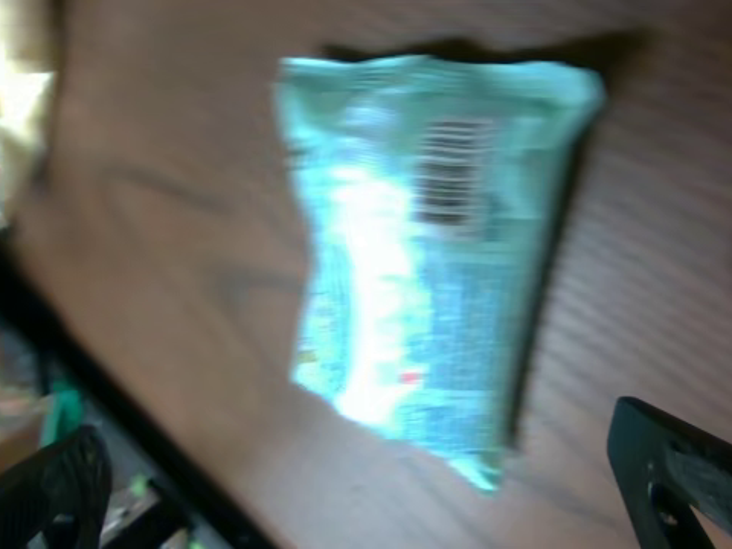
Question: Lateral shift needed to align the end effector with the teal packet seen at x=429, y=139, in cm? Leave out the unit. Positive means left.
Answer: -2

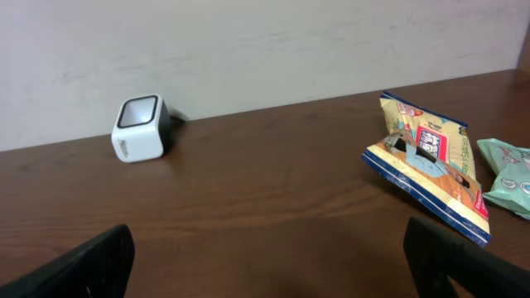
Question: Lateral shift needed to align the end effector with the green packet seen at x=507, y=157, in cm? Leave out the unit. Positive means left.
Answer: -27

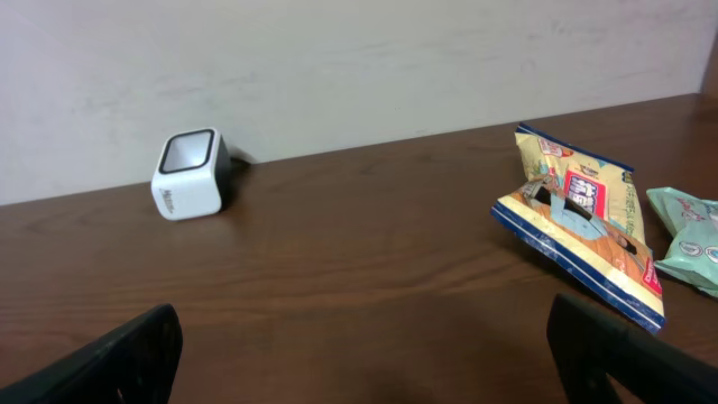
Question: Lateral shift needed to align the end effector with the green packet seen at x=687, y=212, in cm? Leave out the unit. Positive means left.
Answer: -28

